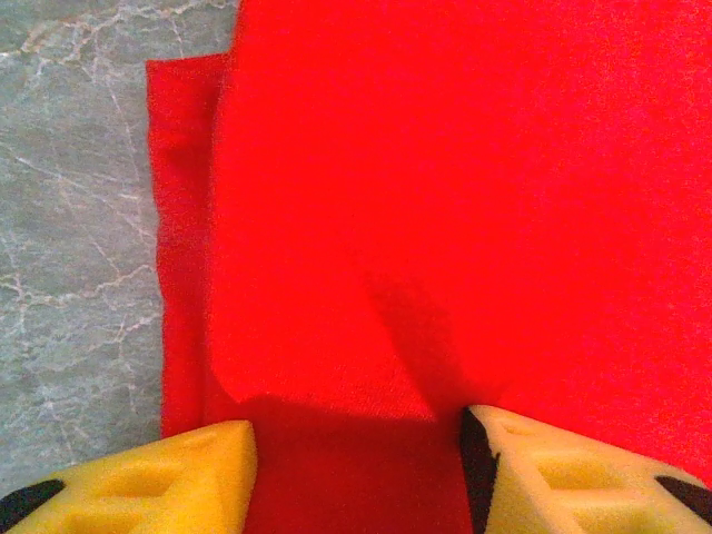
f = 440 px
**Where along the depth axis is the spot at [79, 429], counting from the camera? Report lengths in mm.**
~90 millimetres

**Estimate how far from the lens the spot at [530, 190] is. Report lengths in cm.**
~11.3 centimetres

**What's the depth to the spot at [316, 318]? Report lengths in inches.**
~4.0 inches

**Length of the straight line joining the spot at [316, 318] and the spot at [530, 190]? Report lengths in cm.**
~6.4 centimetres

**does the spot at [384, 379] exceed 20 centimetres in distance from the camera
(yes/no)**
no

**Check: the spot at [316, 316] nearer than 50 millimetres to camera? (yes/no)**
no

